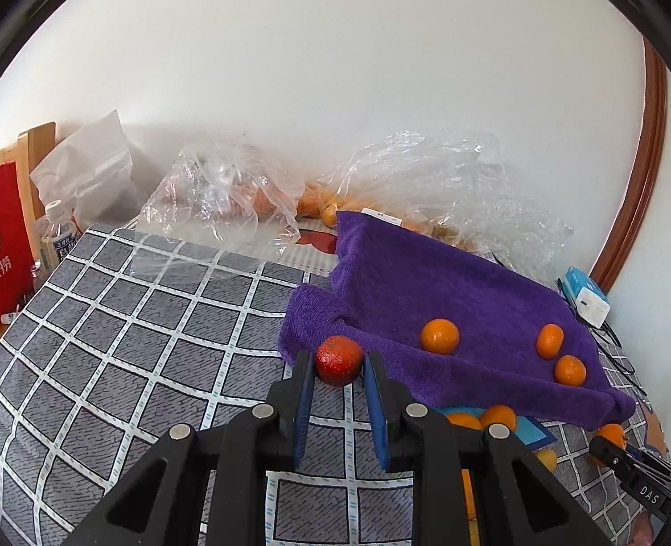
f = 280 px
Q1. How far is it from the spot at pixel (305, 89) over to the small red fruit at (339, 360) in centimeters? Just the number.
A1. 43.0

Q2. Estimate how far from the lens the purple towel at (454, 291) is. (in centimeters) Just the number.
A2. 30.4

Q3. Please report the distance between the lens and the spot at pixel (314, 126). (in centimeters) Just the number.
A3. 40.3

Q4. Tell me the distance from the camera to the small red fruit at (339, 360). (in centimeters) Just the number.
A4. 10.8

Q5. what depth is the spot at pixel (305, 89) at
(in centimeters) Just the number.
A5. 37.2

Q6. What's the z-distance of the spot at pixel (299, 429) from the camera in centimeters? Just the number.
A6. 7.2

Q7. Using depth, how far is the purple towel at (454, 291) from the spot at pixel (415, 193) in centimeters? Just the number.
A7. 17.4

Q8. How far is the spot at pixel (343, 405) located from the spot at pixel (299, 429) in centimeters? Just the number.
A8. 9.7

